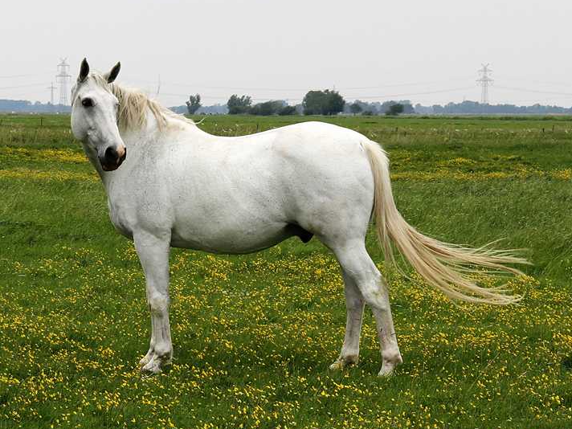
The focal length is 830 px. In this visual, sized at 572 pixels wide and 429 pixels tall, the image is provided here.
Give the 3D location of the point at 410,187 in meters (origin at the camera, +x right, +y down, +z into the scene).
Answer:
(3.42, -0.74, 22.83)

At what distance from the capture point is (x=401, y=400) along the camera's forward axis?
7.90 metres

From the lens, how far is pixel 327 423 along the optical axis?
7.35m

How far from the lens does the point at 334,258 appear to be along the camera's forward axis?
51.0 ft

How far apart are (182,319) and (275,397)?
367 cm

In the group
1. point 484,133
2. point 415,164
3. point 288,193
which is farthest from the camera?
point 484,133

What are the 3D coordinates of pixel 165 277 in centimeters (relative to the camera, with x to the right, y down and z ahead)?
(-133, 70, 924)

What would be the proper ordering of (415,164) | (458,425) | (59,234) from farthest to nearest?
(415,164)
(59,234)
(458,425)

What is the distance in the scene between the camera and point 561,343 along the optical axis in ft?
32.3

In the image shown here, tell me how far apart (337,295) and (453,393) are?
4839mm

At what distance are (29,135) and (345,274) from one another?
3627 centimetres

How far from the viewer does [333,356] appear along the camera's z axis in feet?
31.6

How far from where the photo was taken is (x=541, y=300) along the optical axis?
1226 centimetres

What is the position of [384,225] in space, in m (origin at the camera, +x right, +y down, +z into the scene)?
(1.05, 0.12, 8.84)

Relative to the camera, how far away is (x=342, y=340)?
1036 centimetres

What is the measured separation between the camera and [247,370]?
354 inches

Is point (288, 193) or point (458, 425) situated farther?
point (288, 193)

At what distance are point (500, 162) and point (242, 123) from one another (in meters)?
43.6

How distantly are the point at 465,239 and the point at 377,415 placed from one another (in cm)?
954

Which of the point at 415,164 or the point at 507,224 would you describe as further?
the point at 415,164

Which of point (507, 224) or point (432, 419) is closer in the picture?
point (432, 419)

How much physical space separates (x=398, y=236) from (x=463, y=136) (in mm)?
47049

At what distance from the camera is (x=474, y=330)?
35.0 feet
